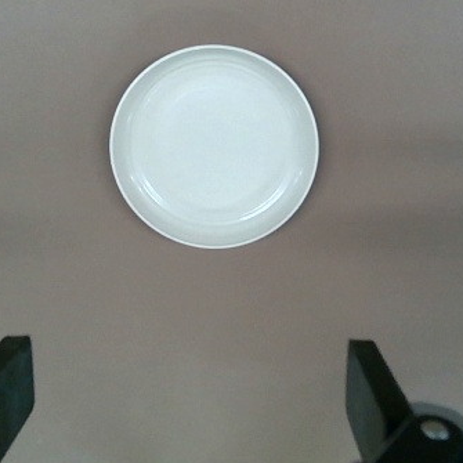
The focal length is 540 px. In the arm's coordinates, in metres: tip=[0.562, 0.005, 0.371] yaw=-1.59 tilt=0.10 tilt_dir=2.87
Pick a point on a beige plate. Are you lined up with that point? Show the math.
Beige plate: pixel (213, 145)
Where the gripper would land: (224, 139)
Error right in the image ≈ -0.011 m
Error up in the image ≈ -0.007 m
Image right, in the arm's axes = (cos(yaw), sin(yaw)) = (cos(-1.59), sin(-1.59)) = (-0.019, -1.000)
Image up, in the arm's axes = (-sin(yaw), cos(yaw)) = (1.000, -0.019)
Move = error right * image right + error up * image up = -0.011 * (-0.019, -1.000) + (-0.007) * (1.000, -0.019) = (-0.007, 0.011) m
New position = tip + move = (0.562, 0.005) + (-0.007, 0.011) = (0.555, 0.016) m
Length of the move = sqrt((-0.007)^2 + 0.011^2) = 0.013 m
Lined up (within 0.02 m)? 0.013 < 0.02, so yes
